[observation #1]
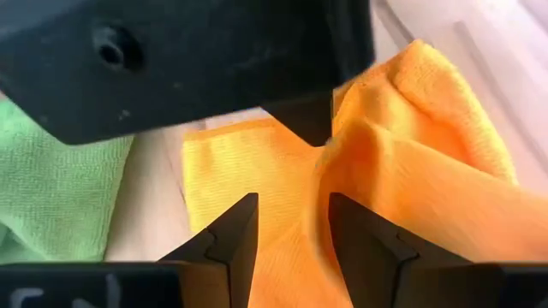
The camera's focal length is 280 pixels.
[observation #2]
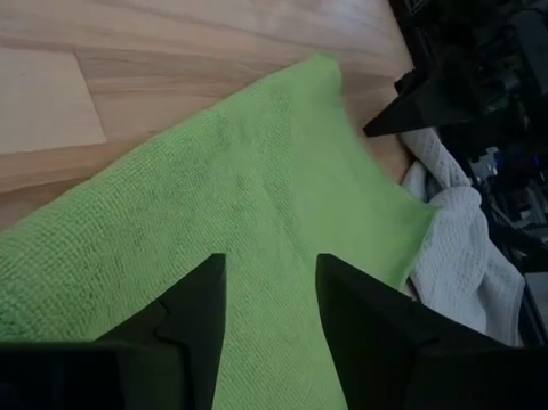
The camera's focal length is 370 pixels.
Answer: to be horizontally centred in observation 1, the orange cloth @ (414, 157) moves left.
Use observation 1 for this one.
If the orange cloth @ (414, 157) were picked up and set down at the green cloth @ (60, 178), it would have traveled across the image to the left.
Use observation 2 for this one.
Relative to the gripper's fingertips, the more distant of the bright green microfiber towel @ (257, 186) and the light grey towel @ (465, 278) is the light grey towel.
